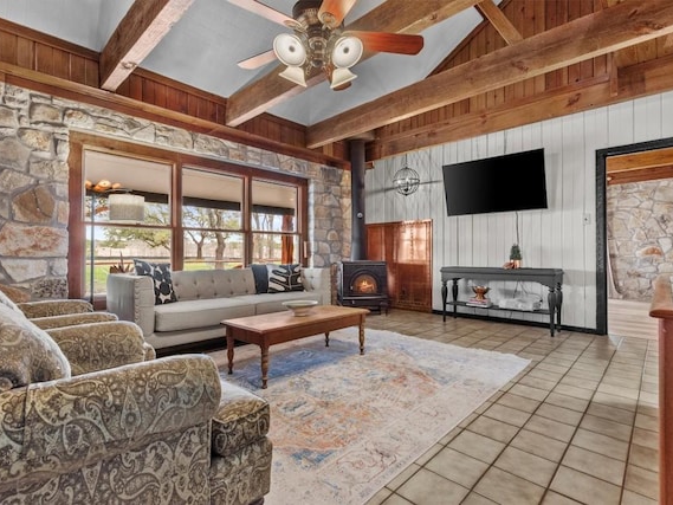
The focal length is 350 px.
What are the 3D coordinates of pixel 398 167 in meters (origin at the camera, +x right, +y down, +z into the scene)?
(1.11, -1.53, 6.24)

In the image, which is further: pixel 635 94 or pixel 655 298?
pixel 635 94

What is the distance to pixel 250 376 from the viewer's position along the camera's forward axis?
2854 millimetres

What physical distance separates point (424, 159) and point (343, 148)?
1387 millimetres

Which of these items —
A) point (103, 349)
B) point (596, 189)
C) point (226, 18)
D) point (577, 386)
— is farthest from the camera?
point (596, 189)

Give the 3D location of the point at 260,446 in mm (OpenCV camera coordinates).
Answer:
(-265, 681, 1234)

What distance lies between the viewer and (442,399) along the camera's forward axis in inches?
94.3

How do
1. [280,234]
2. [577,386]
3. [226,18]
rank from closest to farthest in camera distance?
[577,386], [226,18], [280,234]

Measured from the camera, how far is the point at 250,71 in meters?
4.10

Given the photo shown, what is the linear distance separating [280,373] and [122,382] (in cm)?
211

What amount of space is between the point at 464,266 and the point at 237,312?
11.0 feet

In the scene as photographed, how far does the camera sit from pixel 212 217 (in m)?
4.75

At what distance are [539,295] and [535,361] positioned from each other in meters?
1.79

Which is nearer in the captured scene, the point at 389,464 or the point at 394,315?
the point at 389,464

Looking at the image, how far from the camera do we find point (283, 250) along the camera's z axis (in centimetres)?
560

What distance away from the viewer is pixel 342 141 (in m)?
6.05

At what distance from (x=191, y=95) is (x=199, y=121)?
29 centimetres

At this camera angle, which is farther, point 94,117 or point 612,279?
point 612,279

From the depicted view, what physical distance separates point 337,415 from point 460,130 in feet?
14.3

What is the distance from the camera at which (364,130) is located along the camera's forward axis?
472cm

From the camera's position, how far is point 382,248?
6453mm

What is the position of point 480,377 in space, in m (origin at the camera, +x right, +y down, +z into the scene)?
(1.15, 1.00, 2.77)

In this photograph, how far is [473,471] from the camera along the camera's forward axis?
5.34 ft
